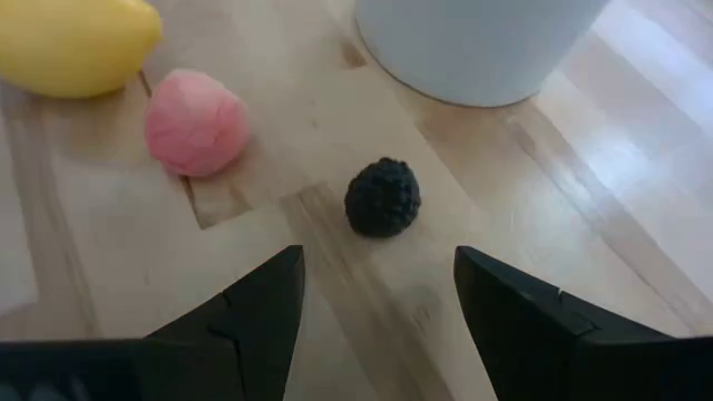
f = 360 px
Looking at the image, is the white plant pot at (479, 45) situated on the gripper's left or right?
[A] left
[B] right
B
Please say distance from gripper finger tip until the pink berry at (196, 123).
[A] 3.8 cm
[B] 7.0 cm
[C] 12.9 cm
B
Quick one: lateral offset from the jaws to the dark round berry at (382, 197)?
0.2 cm to the left.
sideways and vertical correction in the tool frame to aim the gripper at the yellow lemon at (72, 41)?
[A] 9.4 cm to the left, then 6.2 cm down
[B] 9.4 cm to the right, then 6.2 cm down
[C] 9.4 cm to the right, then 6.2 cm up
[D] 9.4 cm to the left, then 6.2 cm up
D
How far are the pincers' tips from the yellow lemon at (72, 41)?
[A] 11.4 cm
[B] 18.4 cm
A
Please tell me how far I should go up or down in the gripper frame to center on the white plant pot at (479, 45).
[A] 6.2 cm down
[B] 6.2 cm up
B
